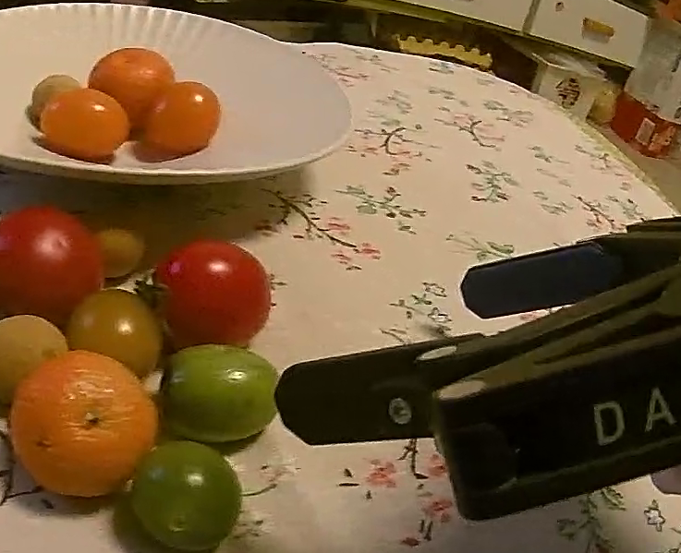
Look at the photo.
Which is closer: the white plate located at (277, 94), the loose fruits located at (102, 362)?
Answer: the loose fruits
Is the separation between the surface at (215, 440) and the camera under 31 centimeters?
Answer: yes
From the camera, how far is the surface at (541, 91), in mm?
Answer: 1654 millimeters
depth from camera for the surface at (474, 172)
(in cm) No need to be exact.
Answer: 38 centimeters
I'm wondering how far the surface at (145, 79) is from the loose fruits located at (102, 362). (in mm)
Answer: 176 millimeters
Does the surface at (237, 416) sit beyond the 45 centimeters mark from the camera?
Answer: no
